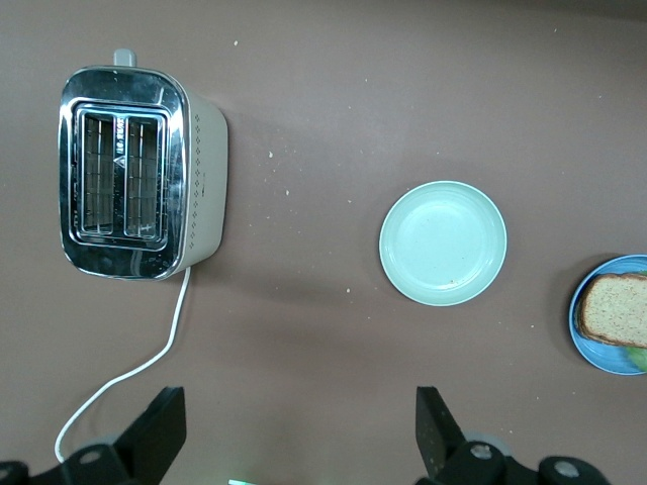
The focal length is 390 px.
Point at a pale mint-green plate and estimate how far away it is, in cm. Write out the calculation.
Position in the image: (443, 239)
Opposite edges: (379, 243), (505, 243)
Size in the image = 505 - 379 = 126 px
True size ~ 19.7 cm
Distance = focal length * true size / size in the image = 390 * 19.7 / 126 = 61.0 cm
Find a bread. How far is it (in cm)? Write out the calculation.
Position in the image: (612, 317)
Opposite edges: (612, 274), (612, 344)
Size in the image = 344 - 274 = 70 px
True size ~ 10.9 cm
Distance = focal length * true size / size in the image = 390 * 10.9 / 70 = 60.7 cm
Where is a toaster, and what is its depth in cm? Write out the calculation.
Position in the image: (143, 141)
Opposite edges: (143, 69), (143, 278)
Size in the image = 278 - 69 = 209 px
True size ~ 24.0 cm
Distance = focal length * true size / size in the image = 390 * 24.0 / 209 = 44.8 cm
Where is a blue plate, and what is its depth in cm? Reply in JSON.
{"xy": [608, 358], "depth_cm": 64.3}
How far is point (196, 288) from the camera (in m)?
0.657
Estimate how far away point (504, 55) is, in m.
0.588
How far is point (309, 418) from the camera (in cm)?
68.5
